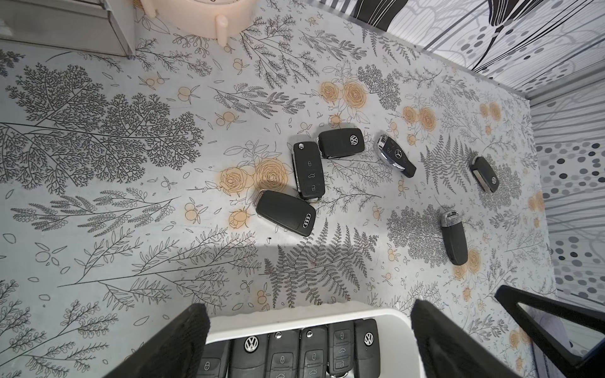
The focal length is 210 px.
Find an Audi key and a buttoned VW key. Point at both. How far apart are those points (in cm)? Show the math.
Audi key: pixel (285, 212), depth ~ 23.0 cm
Buttoned VW key: pixel (308, 170), depth ~ 24.9 cm
Difference in the image plane ~ 5.0 cm
Depth difference = 24.9 - 23.0 = 1.9 cm
Total distance = sqrt(difference in the image plane**2 + depth difference**2) = sqrt(5.0**2 + 1.9**2) = 5.3 cm
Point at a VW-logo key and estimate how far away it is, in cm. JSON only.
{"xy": [340, 143], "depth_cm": 27.1}
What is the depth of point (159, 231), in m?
0.20
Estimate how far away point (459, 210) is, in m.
0.37
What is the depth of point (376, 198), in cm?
30.2
